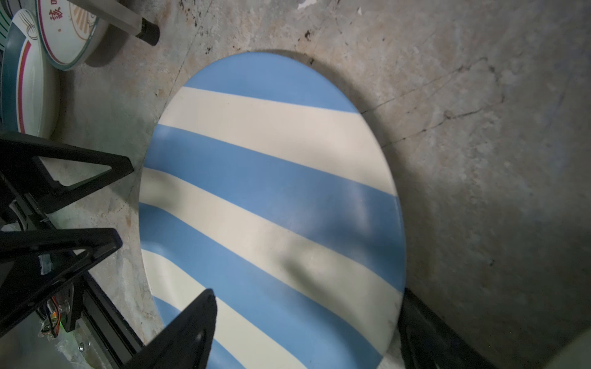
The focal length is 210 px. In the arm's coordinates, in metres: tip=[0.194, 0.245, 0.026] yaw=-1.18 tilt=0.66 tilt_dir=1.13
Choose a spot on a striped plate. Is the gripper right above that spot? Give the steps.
Striped plate: at (271, 218)
Spot straight below the gripper: (311, 290)
Gap right in the picture ≈ -0.024 m
Gap up in the picture ≈ 0.031 m
Picture right, in the arm's axes = (cos(yaw), sin(yaw)) = (cos(-1.18), sin(-1.18)) = (0.381, -0.925)
Picture up, in the arm's axes = (-sin(yaw), cos(yaw)) = (0.925, 0.381)
Move = gap right · picture right + gap up · picture up = -0.024 · (0.381, -0.925) + 0.031 · (0.925, 0.381) = (0.020, 0.034) m
Goal = tip + move = (0.194, 0.245) + (0.020, 0.034) = (0.214, 0.279) m
Distance to move = √(0.020² + 0.034²) = 0.039 m
Lined up (within 0.02 m)? 0.039 ≥ 0.02, so no
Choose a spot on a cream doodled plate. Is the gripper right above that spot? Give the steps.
Cream doodled plate: at (72, 31)
Spot straight below the gripper: (311, 290)
Gap right in the picture ≈ -0.302 m
Gap up in the picture ≈ 0.215 m
Picture right, in the arm's axes = (cos(yaw), sin(yaw)) = (cos(-1.18), sin(-1.18)) = (0.381, -0.925)
Picture up, in the arm's axes = (-sin(yaw), cos(yaw)) = (0.925, 0.381)
Move = gap right · picture right + gap up · picture up = -0.302 · (0.381, -0.925) + 0.215 · (0.925, 0.381) = (0.084, 0.361) m
Goal = tip + move = (0.194, 0.245) + (0.084, 0.361) = (0.278, 0.606) m
Distance to move = √(0.084² + 0.361²) = 0.371 m
Lined up (within 0.02 m)? 0.371 ≥ 0.02, so no
